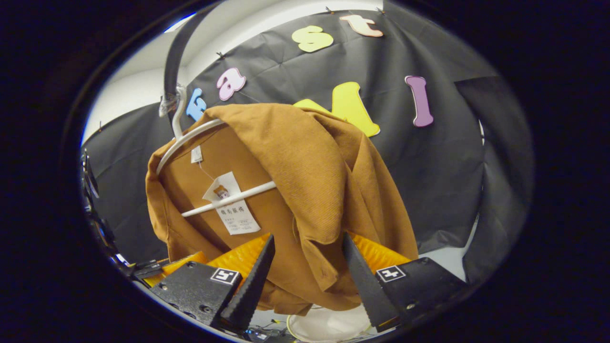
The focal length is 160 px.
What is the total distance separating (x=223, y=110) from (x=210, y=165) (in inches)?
2.63

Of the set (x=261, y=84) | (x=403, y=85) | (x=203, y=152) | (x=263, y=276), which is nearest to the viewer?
(x=263, y=276)

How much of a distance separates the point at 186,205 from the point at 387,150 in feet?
2.363

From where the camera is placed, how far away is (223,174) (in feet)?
0.458

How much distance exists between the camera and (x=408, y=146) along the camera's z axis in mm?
580

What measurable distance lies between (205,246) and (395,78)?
2.841ft

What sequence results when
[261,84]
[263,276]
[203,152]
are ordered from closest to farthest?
[263,276]
[203,152]
[261,84]

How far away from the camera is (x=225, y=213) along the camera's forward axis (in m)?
0.154

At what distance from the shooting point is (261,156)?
0.312ft

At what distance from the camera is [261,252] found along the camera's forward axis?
0.323ft

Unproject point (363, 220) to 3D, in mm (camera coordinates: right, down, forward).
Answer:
(47, 42, 115)

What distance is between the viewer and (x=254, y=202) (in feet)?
0.479

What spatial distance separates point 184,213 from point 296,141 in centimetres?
19.2

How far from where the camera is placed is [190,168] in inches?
5.53

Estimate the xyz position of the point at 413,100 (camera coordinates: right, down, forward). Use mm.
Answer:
(484, -385, 483)

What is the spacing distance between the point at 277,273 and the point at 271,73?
828 millimetres

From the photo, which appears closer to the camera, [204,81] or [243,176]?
[243,176]

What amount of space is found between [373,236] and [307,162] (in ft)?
0.308

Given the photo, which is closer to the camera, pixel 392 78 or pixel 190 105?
pixel 392 78

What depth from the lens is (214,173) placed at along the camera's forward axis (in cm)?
14.0

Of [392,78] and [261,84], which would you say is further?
[261,84]

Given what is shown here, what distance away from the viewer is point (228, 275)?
0.057 metres

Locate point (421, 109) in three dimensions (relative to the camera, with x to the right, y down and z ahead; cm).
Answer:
(52.2, -34.2, 48.9)
